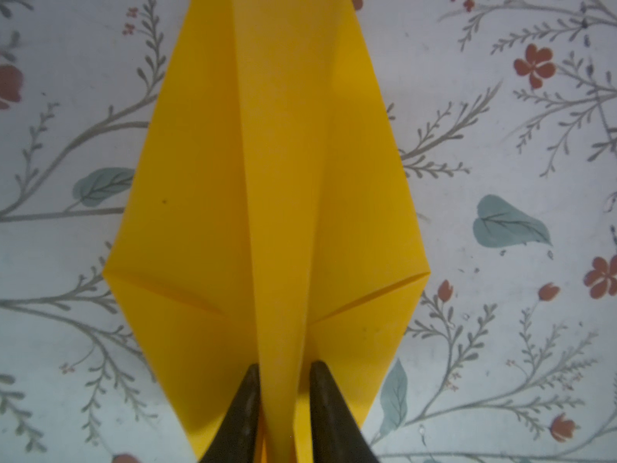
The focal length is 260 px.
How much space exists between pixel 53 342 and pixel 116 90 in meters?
0.086

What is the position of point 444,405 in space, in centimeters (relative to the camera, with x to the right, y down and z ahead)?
(5.4, 6.5, 10.8)

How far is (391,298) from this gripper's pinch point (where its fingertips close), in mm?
46

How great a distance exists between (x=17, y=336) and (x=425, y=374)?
152 mm

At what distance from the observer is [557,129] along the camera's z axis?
10.3 cm

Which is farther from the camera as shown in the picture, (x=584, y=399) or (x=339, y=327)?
(x=584, y=399)

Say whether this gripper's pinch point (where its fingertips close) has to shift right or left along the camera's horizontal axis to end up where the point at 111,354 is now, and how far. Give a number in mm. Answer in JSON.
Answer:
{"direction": "left", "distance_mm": 64}

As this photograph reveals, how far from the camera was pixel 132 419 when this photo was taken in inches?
3.63

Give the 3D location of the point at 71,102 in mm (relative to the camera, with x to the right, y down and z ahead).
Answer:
(-79, -41, 80)

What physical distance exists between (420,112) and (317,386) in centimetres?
9.4

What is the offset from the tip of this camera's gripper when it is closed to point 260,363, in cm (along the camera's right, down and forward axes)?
(-0.4, -1.9, -3.0)

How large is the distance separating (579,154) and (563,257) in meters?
0.036

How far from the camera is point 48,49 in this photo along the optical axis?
7.8 centimetres

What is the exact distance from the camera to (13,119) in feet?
0.257

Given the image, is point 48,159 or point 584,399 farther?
point 584,399

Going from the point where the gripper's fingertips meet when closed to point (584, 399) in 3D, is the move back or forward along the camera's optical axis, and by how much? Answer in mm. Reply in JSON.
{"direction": "forward", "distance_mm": 21}

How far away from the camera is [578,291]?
11.0cm

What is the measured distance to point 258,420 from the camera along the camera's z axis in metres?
0.074

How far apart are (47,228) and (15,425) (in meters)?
0.070

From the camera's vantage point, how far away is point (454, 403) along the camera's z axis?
4.26 inches

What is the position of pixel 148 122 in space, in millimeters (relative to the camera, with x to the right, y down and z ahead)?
(-55, -35, 84)

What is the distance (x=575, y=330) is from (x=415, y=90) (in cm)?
10.9

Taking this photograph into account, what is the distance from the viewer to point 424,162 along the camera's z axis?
9.8 centimetres

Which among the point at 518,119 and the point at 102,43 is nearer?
the point at 102,43

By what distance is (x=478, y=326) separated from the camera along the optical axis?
0.106 metres
